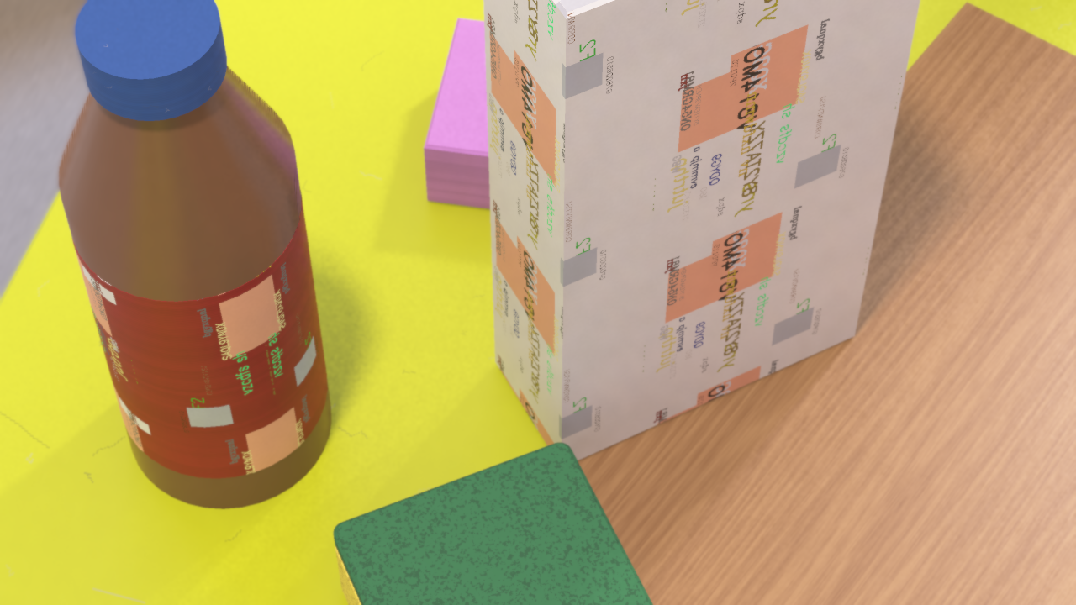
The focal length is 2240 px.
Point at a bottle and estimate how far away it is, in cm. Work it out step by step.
Pixel: (194, 256)
Opposite edges: (80, 266), (306, 232)
Apparent span = sqrt((306 - 80)^2 + (266 - 232)^2) = 229 px
Actual span: about 5.1 cm
Depth = focal length * actual span / apparent span = 2240 * 5.1 / 229 = 49.9 cm
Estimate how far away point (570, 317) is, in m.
0.523
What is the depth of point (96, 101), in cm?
47.5
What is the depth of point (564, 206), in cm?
48.8
